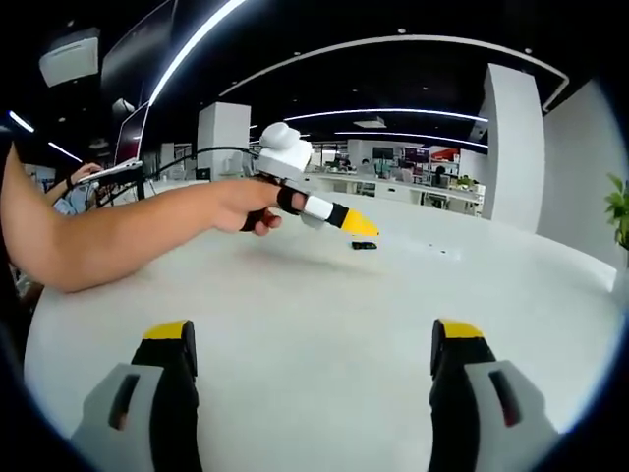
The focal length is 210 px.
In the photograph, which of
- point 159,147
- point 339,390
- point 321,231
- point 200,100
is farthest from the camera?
point 159,147

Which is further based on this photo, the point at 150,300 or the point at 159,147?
the point at 159,147

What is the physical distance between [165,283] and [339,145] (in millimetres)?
5088

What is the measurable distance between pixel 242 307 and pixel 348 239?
241 mm

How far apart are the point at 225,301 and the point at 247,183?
144 mm

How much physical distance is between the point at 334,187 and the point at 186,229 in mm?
2924

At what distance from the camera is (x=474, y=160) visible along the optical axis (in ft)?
13.826

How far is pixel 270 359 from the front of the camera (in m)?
0.130

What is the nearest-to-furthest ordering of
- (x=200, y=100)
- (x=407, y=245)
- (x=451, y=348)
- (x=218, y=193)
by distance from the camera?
(x=451, y=348) → (x=218, y=193) → (x=407, y=245) → (x=200, y=100)

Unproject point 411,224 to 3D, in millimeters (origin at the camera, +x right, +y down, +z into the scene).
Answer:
(252, -26, 494)

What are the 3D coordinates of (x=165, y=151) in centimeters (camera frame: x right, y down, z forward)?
(-424.8, -238.0, 449.2)

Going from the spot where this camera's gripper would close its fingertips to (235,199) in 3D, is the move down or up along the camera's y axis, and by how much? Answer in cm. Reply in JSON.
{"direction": "up", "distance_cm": 9.9}

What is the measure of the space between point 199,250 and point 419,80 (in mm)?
3874

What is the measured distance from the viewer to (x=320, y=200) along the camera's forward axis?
0.247 metres

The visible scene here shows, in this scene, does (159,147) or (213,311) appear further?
(159,147)

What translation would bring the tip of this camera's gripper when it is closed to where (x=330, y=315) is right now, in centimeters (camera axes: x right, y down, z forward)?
(0.5, 1.9, 5.4)

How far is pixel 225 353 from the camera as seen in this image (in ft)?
0.423

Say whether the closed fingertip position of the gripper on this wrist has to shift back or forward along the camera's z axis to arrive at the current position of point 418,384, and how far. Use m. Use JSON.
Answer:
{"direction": "back", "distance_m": 0.026}

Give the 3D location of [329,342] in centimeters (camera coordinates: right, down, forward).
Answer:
(1.3, 8.6, 14.9)

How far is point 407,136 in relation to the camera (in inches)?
179.95

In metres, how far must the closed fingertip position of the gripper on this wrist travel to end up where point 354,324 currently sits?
0.054

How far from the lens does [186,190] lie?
0.692 ft

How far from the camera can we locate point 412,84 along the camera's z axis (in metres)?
2.599

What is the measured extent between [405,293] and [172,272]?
295 mm

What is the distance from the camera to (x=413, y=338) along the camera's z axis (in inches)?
5.77

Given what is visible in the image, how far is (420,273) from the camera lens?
254mm

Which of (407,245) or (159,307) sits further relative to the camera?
(407,245)
